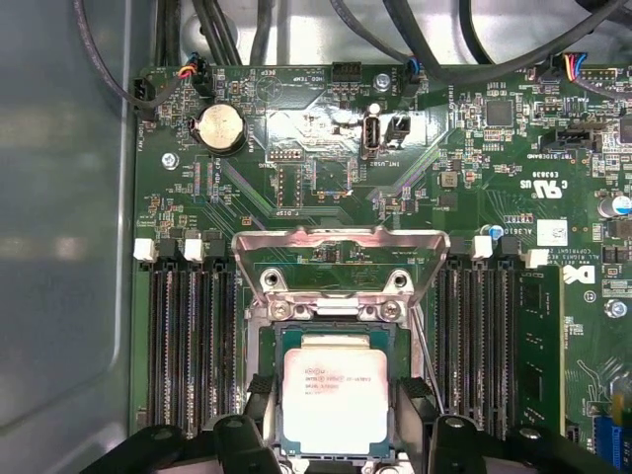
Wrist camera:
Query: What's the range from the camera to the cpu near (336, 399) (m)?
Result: 0.163
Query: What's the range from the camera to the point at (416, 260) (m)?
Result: 0.172
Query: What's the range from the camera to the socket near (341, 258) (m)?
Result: 0.173
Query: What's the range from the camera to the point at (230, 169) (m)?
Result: 0.176
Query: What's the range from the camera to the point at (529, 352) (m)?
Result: 0.154
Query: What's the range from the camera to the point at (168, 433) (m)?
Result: 0.101
